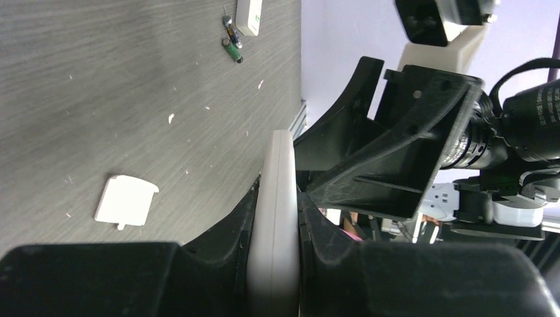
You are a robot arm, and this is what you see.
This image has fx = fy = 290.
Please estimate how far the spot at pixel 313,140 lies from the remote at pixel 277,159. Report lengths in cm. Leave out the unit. 9.2
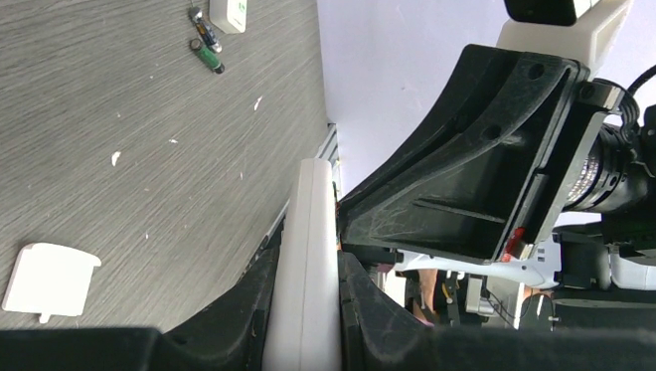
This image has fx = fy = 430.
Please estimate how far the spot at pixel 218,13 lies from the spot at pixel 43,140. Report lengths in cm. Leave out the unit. 20.6
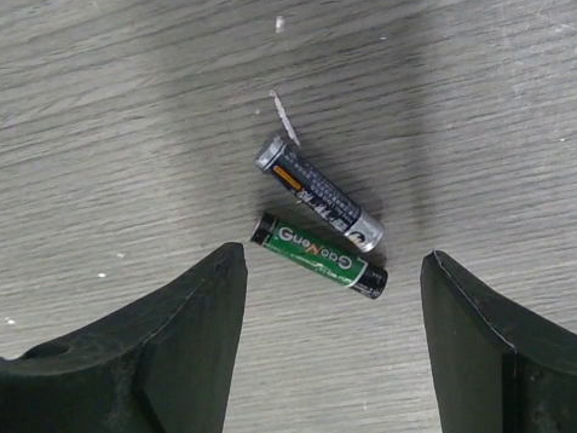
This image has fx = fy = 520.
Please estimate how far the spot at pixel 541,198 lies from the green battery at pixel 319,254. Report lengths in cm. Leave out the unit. 6.7
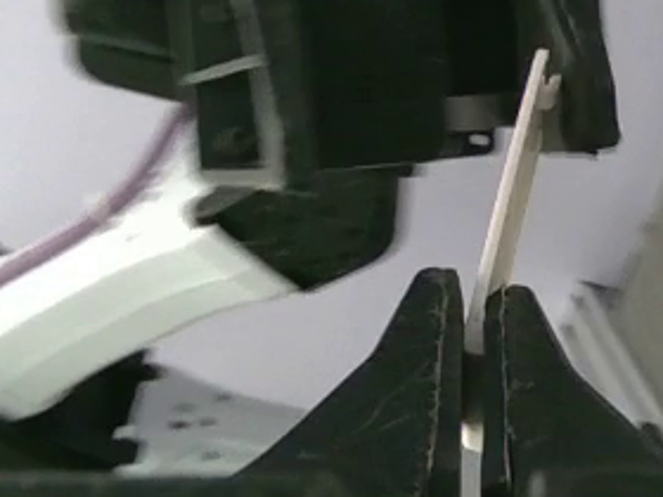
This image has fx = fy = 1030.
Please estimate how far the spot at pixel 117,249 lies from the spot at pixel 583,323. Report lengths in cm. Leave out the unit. 54.1
